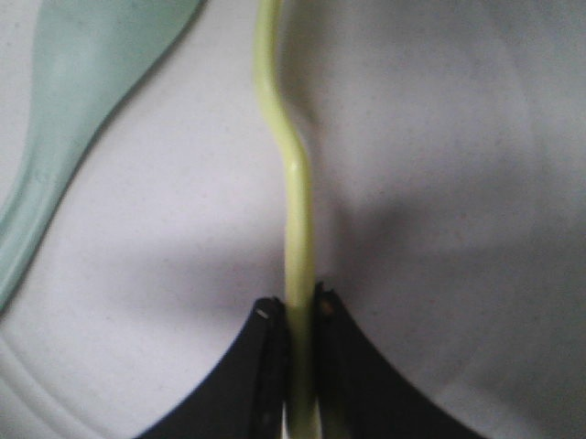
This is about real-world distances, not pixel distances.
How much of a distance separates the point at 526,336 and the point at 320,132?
80 millimetres

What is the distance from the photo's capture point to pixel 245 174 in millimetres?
129

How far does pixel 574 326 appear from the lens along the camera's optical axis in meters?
0.124

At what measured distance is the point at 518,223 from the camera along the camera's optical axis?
0.122m

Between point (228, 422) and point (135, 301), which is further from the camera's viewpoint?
point (135, 301)

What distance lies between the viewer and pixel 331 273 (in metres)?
0.129

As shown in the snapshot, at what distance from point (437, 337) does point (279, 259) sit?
1.99 inches

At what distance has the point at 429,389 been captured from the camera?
0.132 m

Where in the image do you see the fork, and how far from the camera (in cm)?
[293,182], 11.9 cm

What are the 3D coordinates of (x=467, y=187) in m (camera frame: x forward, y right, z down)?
(0.121, 0.047, -0.006)

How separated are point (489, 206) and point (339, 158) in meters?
0.042

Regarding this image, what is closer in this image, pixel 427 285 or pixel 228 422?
pixel 228 422

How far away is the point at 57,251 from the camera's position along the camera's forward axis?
143 mm

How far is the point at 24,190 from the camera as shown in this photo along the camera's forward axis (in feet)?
0.455

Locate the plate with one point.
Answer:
(458,182)

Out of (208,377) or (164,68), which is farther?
(164,68)

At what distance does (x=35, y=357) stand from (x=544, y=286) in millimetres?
156

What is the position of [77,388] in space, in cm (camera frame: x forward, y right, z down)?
(14.9, -7.0, 5.9)

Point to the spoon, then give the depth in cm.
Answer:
[83,109], 12.3 cm

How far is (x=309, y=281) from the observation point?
0.116m
